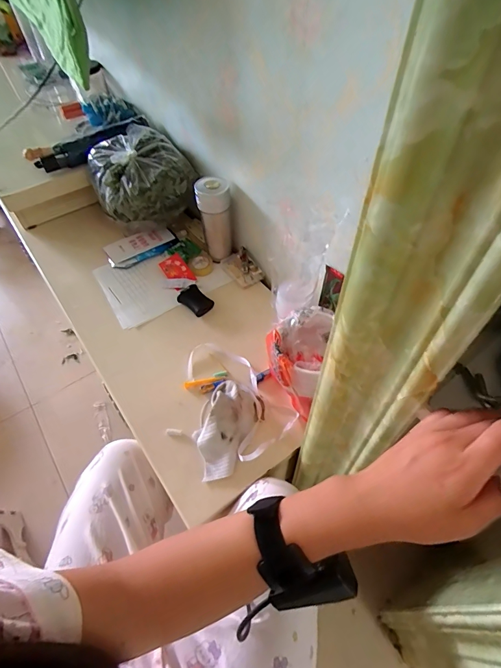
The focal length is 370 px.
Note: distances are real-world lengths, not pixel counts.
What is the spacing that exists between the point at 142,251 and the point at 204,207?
0.214 meters

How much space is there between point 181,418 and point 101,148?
63.3 cm

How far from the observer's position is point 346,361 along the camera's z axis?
336 mm

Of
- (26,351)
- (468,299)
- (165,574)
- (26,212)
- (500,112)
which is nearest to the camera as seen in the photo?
(500,112)

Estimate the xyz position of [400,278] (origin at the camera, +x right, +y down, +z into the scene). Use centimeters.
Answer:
(10.0, -3.7, 24.6)

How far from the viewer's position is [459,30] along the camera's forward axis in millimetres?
146

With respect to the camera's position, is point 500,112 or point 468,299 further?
point 468,299

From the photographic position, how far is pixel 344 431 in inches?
17.03

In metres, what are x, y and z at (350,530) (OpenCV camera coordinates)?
(0.073, 0.143, 0.267)

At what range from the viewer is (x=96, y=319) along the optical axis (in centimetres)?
79.6

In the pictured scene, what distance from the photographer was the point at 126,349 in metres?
0.763

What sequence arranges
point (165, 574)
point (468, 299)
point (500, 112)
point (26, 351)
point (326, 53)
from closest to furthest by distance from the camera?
point (500, 112), point (468, 299), point (165, 574), point (326, 53), point (26, 351)

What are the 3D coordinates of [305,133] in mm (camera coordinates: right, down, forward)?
(82, -297, 544)

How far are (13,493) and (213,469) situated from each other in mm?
591

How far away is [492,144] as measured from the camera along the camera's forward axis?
169 millimetres

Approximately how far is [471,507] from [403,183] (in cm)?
21.7

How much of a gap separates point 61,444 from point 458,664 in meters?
0.886

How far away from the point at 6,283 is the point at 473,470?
1461mm

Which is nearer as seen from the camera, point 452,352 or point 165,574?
point 452,352

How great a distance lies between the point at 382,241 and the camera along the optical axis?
0.770ft

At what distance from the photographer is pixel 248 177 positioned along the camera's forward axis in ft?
2.327

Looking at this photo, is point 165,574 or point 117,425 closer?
point 165,574

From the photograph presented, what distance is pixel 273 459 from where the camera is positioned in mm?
607
